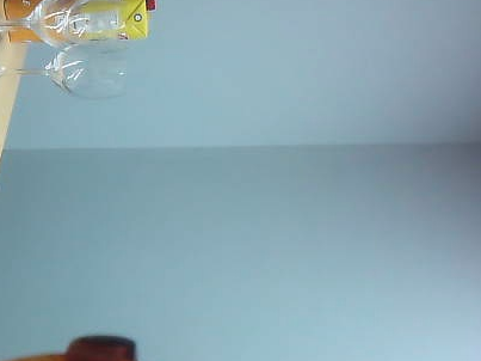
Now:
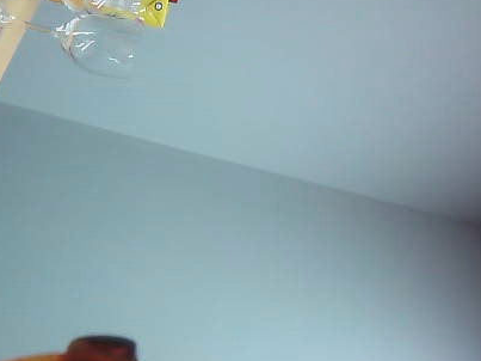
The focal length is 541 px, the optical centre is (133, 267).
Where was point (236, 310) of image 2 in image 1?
[297, 291]
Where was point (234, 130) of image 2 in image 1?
[250, 115]
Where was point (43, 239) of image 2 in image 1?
[90, 268]
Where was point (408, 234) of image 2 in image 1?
[458, 171]
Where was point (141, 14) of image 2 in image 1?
[122, 30]
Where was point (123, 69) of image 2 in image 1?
[117, 87]
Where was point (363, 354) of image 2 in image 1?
[441, 305]
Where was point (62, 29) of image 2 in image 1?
[51, 66]
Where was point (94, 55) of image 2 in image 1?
[87, 82]
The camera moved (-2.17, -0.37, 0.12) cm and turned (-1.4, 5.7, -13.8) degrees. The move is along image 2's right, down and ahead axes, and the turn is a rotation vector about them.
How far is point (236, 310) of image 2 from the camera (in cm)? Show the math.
Match in image 1: (297, 291)
Lens distortion: small
Without the rotation = (297, 291) rotated by (1.4, -5.7, 13.8) degrees = (232, 309)
Disparity in x = 232 - 236 = -4 px, too small to triangulate
Depth: about 204.8 cm
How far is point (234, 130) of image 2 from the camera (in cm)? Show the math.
Match in image 1: (250, 115)
Lens distortion: small
Without the rotation = (250, 115) rotated by (1.4, -5.7, 13.8) degrees = (230, 129)
Disparity in x = 230 - 234 = -4 px, too small to triangulate
Depth: about 232.7 cm
